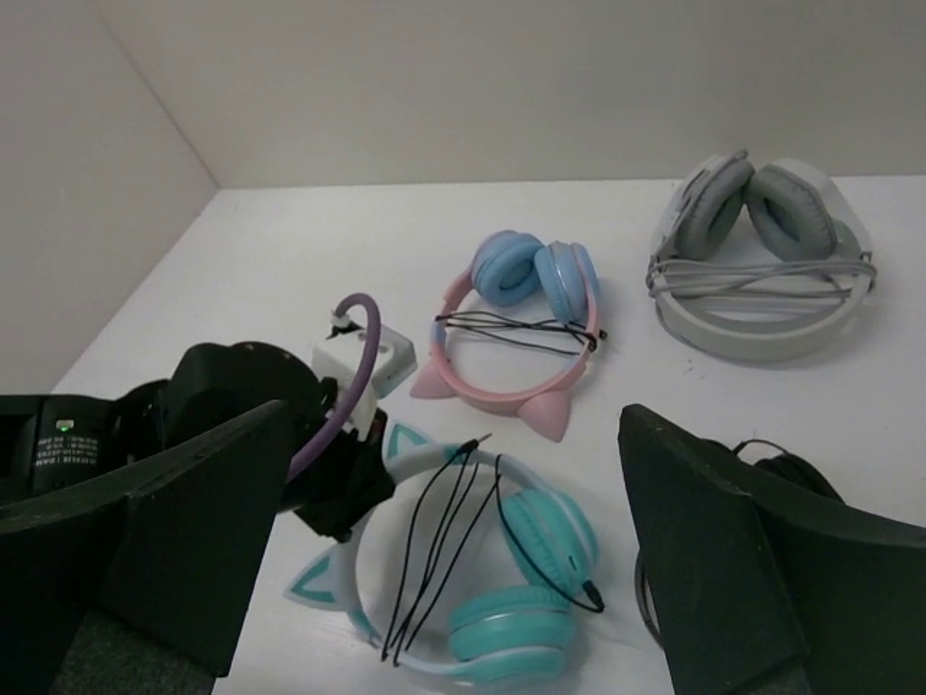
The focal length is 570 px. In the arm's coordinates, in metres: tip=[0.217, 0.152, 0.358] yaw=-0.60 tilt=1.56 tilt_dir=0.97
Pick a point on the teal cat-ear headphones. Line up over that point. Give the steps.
Teal cat-ear headphones: at (512, 633)
Going straight down, the gripper lands at: (599, 667)
Offset right in the picture ~ -0.048 m
Offset up in the picture ~ 0.011 m
Picture right, in the arm's axes = (cos(yaw), sin(yaw)) = (cos(-0.60), sin(-0.60)) = (0.825, -0.565)
Picture up, in the arm's axes = (-sin(yaw), cos(yaw)) = (0.565, 0.825)
Move = offset right * picture right + offset up * picture up = -0.048 * (0.825, -0.565) + 0.011 * (0.565, 0.825) = (-0.033, 0.036) m
New position = tip + move = (0.217, 0.152) + (-0.033, 0.036) = (0.184, 0.188) m
Distance to move = sqrt((-0.033)**2 + 0.036**2) = 0.049 m
Already lined up (within 0.02 m)? 0.049 >= 0.02, so no
